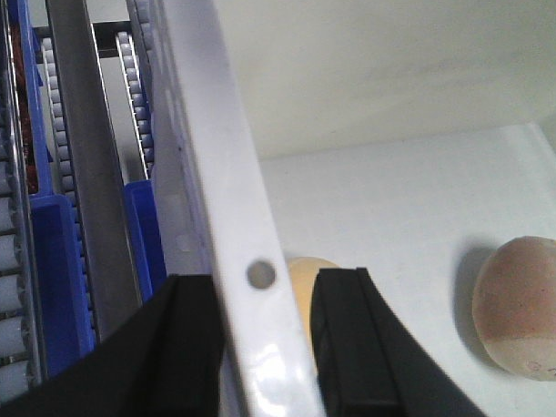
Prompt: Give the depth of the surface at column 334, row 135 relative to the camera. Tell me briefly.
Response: 348 millimeters, roughly.

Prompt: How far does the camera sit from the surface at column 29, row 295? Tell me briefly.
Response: It's about 346 millimeters away.

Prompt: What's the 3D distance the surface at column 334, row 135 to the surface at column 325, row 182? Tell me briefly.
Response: That's roughly 39 millimeters.

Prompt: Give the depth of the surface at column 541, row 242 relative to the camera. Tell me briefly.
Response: 300 millimeters.

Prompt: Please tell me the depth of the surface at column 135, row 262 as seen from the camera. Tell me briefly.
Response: The camera is 338 millimeters from the surface at column 135, row 262.

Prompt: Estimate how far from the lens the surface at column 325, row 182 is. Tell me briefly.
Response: Looks like 361 millimeters.

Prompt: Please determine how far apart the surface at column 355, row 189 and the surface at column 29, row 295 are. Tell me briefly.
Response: Straight line: 267 millimeters.

